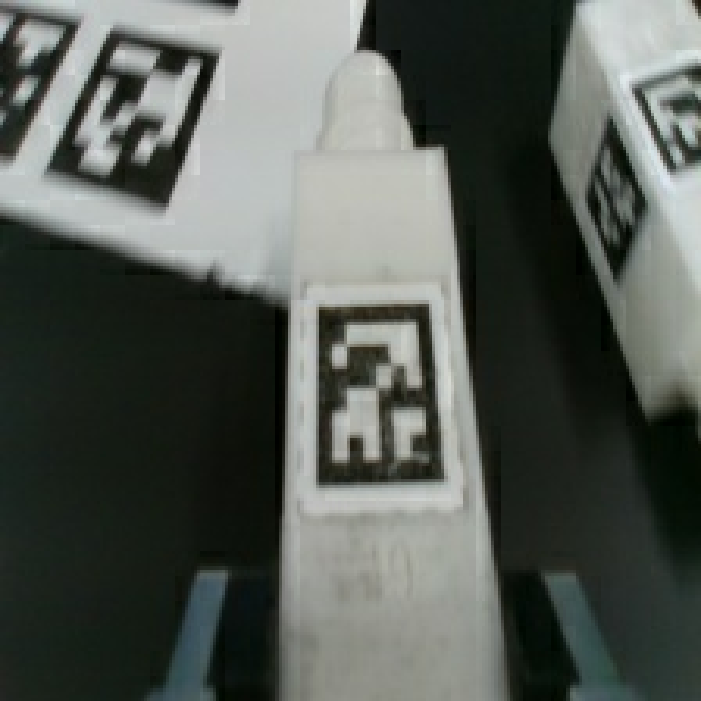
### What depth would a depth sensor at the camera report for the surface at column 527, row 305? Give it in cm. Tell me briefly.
Close to 14.5 cm.

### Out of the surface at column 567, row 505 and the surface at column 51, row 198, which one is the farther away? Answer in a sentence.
The farther one is the surface at column 51, row 198.

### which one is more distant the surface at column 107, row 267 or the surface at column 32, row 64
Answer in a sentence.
The surface at column 32, row 64 is more distant.

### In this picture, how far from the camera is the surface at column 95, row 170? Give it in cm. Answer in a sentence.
I'd estimate 17.1 cm.

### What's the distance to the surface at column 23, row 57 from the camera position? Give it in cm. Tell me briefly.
19.3 cm from the camera.

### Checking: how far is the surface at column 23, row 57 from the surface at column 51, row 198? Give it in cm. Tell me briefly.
Roughly 5.1 cm in a straight line.

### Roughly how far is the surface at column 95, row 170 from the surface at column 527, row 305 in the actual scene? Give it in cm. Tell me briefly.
Just about 14.5 cm.

